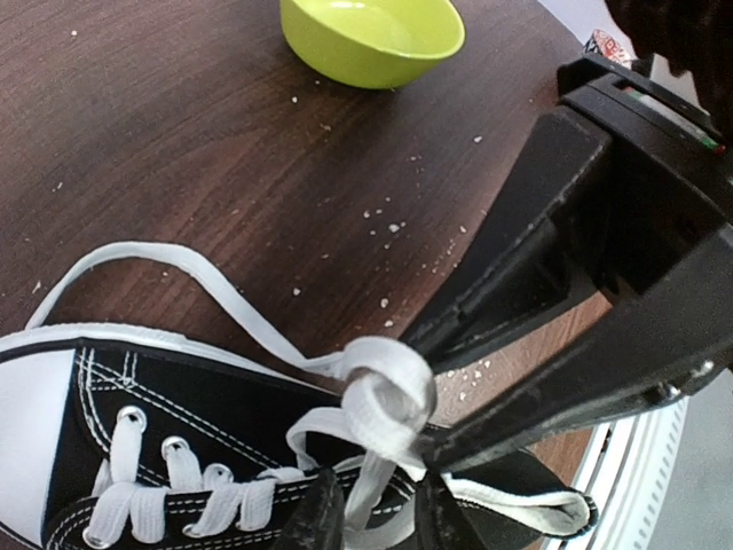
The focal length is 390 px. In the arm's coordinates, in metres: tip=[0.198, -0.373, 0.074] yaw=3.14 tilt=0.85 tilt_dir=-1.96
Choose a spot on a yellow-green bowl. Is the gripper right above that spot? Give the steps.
Yellow-green bowl: pixel (324, 29)
Going straight down, the gripper lands at: (368, 481)
Gap right in the picture ≈ -0.025 m
Gap up in the picture ≈ 0.183 m
Picture right, in the arm's axes = (cos(yaw), sin(yaw)) = (cos(3.14), sin(3.14)) = (-1.000, 0.002)
Picture up, in the arm's axes = (-sin(yaw), cos(yaw)) = (-0.002, -1.000)
Move = gap right × picture right + gap up × picture up = -0.025 × (-1.000, 0.002) + 0.183 × (-0.002, -1.000) = (0.025, -0.183) m
Goal = tip + move = (0.198, -0.373) + (0.025, -0.183) = (0.223, -0.556) m
Distance to move = √(0.025² + (-0.183)²) = 0.185 m
Lined up (within 0.02 m)? 0.185 ≥ 0.02, so no
